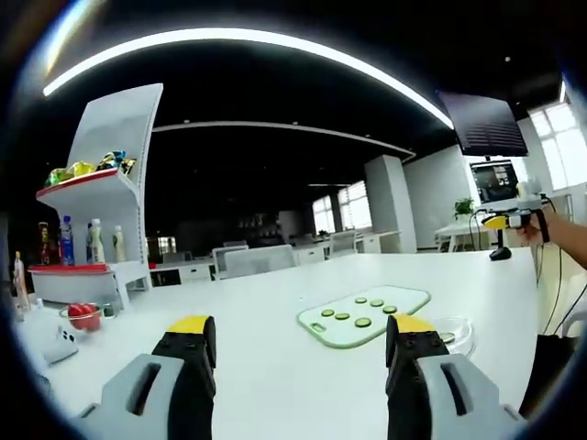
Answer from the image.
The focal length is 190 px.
(1) the depth at the spot at pixel (296,325)? In meters, please.
Solution: 0.37
(2) Along the viewing direction, how far away is the spot at pixel (417,172)? In meters, please.
Solution: 4.42
(3) Estimate the true distance between the spot at pixel (293,227) and the spot at pixel (303,71). In meters, please.
Solution: 3.49
(4) How much distance lies between the spot at pixel (448,180) and the spot at pixel (387,160), point to point? In meters, please.
Solution: 1.66
(5) Depth estimate for the spot at pixel (438,356), please. In meters, please.
Solution: 0.05
(6) Where along the depth axis is the spot at pixel (303,71), counting from the camera? In meters, please.
Solution: 1.85
(7) Next, the distance between the spot at pixel (296,325) and the spot at pixel (417,172). In meters, please.
Solution: 5.40
(8) Range to the spot at pixel (448,180)? In meters, please.
Solution: 3.57
